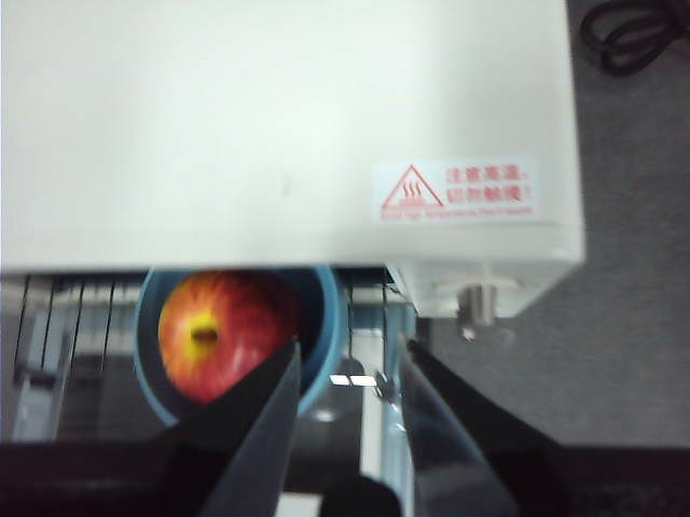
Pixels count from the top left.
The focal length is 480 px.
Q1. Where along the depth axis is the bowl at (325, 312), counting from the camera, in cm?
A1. 25.4 cm

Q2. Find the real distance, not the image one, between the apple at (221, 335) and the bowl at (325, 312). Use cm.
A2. 5.3 cm

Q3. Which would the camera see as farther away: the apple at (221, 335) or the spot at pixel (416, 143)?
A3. the apple at (221, 335)

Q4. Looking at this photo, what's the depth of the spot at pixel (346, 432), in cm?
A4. 35.8 cm

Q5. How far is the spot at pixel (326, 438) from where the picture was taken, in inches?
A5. 14.2 in

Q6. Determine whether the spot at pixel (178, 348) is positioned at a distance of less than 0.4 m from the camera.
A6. yep

